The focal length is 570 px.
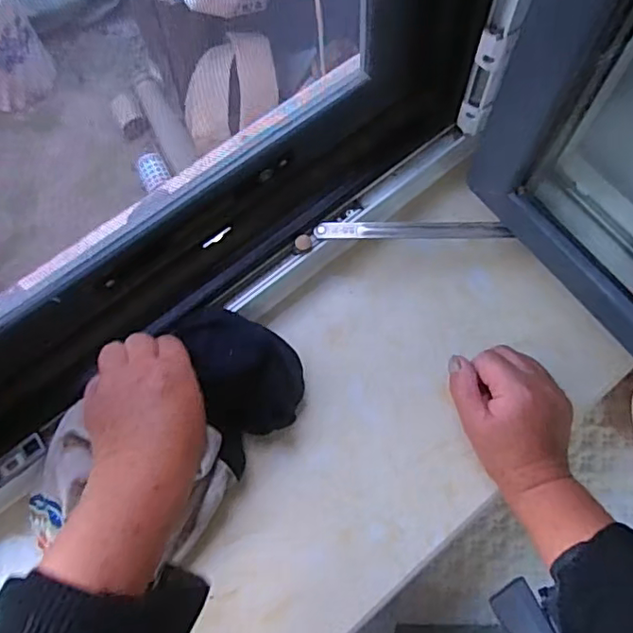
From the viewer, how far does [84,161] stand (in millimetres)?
1644

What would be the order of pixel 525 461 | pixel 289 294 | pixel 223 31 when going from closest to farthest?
pixel 525 461 → pixel 289 294 → pixel 223 31

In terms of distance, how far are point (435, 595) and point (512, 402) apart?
26.7cm

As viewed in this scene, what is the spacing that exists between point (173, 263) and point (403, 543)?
28.8 cm

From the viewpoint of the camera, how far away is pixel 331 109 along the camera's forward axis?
0.46 metres

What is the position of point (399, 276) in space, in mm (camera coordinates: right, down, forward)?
(74, -38, 510)

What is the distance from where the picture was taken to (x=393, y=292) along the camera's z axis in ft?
1.67

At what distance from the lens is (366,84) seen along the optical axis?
46.7cm

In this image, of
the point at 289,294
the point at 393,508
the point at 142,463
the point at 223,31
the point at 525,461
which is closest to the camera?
the point at 142,463

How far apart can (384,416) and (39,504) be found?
10.65 inches

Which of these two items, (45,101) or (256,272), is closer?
(256,272)

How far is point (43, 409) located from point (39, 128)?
1.64m

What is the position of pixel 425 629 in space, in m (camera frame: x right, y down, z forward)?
(0.105, 0.297, 0.583)

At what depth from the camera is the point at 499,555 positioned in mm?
574

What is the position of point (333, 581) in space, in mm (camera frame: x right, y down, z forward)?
(12, 193, 445)

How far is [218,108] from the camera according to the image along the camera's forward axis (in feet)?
4.55

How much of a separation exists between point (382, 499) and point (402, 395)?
82 mm

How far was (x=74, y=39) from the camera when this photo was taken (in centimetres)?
174.5

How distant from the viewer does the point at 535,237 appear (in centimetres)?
43.5

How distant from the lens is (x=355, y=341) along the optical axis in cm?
49.9

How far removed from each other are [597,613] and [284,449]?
235 millimetres

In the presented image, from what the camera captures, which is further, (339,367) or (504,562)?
(504,562)

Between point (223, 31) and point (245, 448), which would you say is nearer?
point (245, 448)
